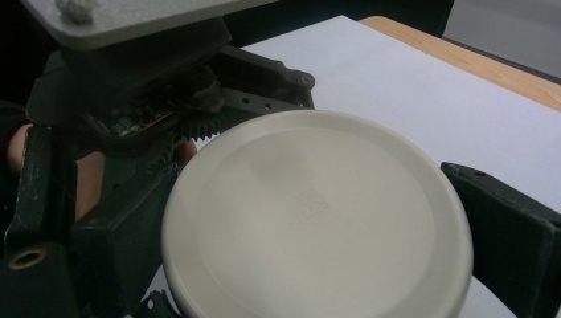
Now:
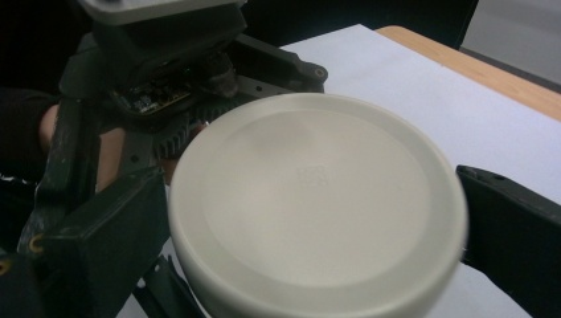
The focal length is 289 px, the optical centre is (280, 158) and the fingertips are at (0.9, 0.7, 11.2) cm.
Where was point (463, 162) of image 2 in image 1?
[449, 155]
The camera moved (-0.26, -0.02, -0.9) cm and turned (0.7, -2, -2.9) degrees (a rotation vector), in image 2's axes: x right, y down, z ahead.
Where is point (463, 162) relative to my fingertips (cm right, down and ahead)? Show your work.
Same point in image 1: (449, 155)
Lens distortion: small
Without the rotation = (449, 155) rotated by (-0.7, 2, 2.9) degrees = (463, 168)
Disparity in y = 168 − 162 = 6 px, too small to triangulate
Depth by eye ≈ 30.3 cm
Right of the camera ≈ 19.5 cm
Down from the camera ≈ 0.4 cm
Offset = (right, down, depth) − fingertips = (19.5, 0.4, 30.3) − (0.9, 0.7, 11.2) = (18.6, -0.3, 19.1) cm
Is that point where the fingertips would close? no
